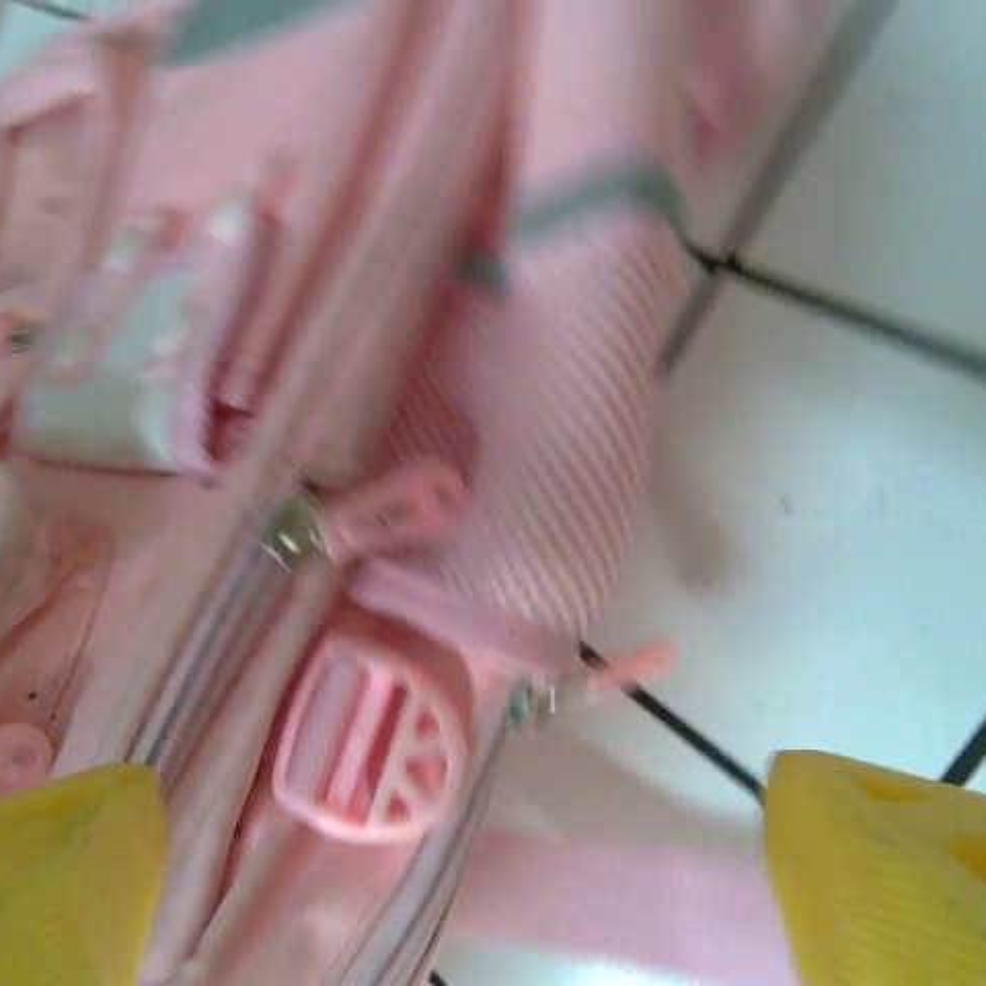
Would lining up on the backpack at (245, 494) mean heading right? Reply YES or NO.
NO.
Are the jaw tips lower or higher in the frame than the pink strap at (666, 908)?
Higher.
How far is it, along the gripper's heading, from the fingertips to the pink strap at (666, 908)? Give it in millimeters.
About 57 millimeters.
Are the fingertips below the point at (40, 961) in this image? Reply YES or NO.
NO.
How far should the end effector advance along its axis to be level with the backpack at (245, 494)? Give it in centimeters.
About 7.4 centimeters.
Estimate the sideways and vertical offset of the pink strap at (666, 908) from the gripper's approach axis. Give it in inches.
Right: 2.0 inches, down: 3.7 inches.
